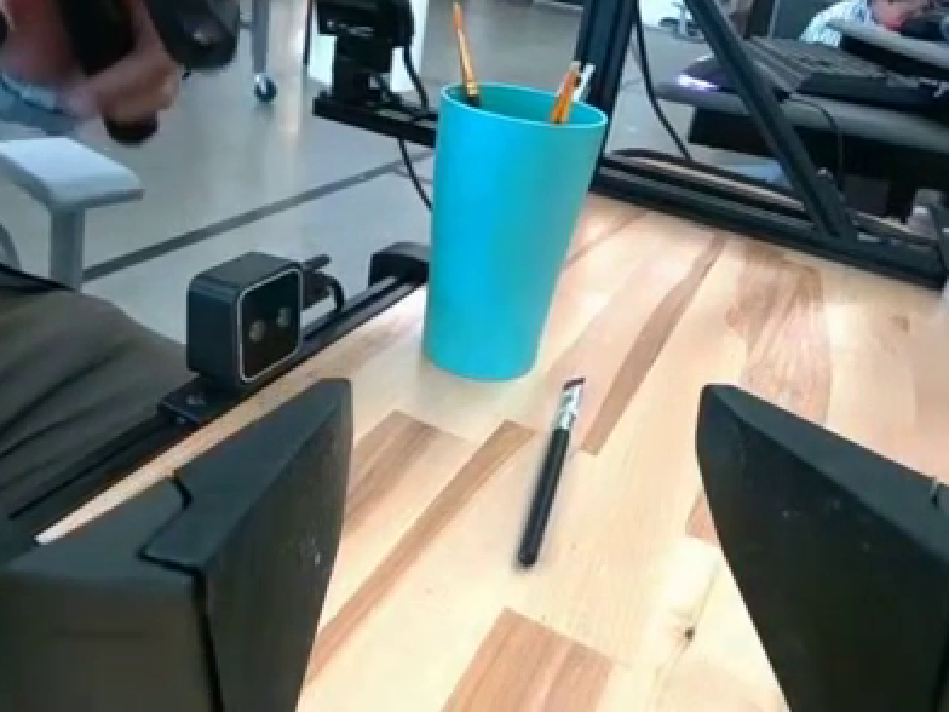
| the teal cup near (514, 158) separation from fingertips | 23.4 cm |
